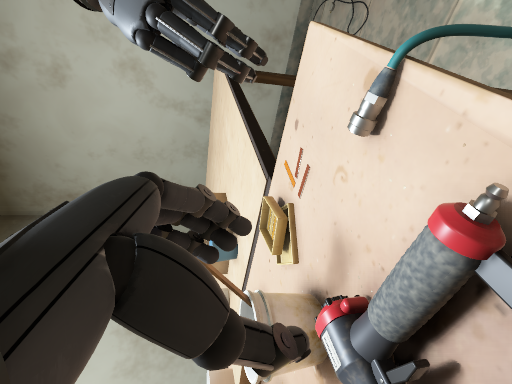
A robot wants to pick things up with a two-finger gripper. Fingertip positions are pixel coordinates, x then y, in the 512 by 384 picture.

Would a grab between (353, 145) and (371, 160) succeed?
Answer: No

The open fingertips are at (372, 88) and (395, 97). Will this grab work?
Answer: Yes

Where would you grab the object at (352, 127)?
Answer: [[365, 89], [401, 102]]

